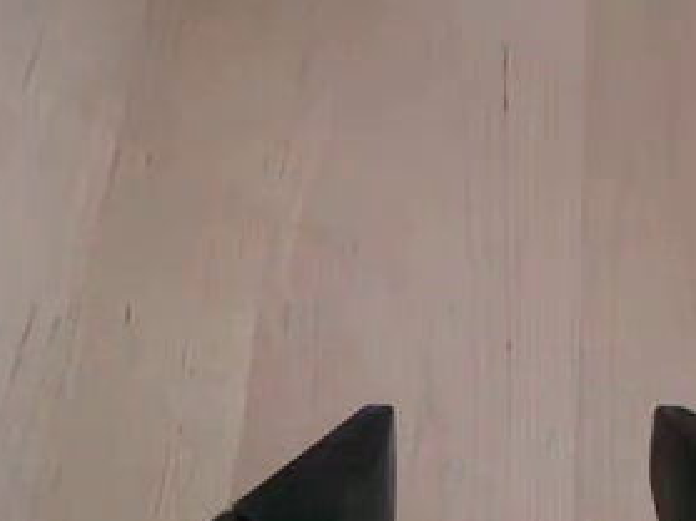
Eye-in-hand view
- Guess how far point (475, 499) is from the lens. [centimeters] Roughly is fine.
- About 21 centimeters
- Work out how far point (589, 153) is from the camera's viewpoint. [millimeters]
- About 256 millimeters
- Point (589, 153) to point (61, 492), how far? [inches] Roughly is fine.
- About 7 inches
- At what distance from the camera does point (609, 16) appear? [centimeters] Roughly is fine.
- About 28 centimeters
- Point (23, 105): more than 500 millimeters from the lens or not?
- Nope
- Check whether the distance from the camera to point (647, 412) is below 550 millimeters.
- Yep
